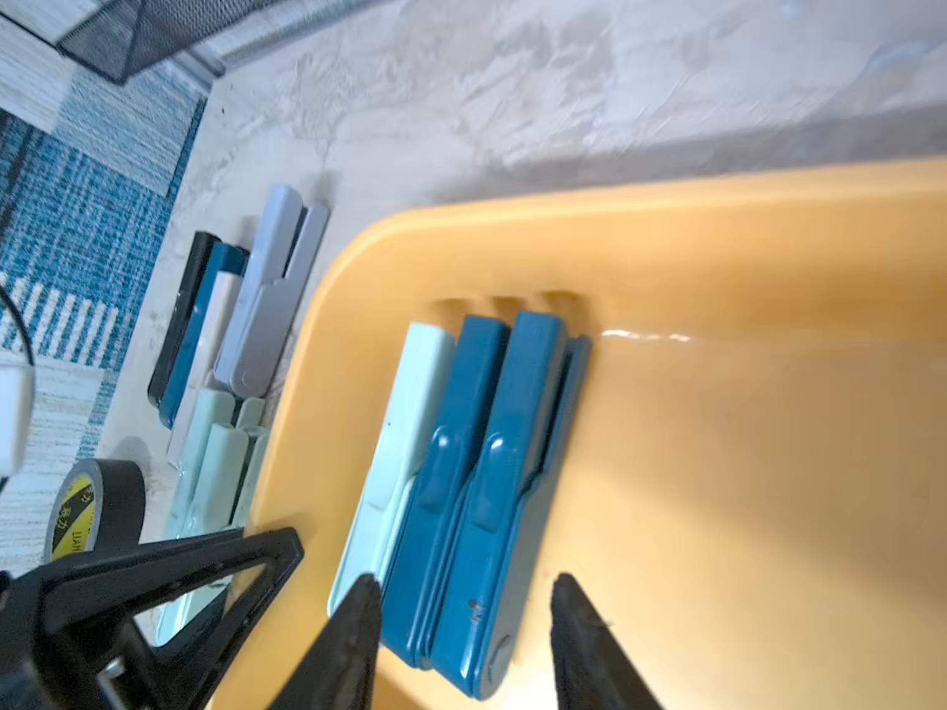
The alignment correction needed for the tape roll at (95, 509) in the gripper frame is 30.8 cm to the left and 16.3 cm down.
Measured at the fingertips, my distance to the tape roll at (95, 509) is 39.9 cm.
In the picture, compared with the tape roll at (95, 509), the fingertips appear lower.
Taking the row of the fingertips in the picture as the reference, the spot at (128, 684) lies below it.
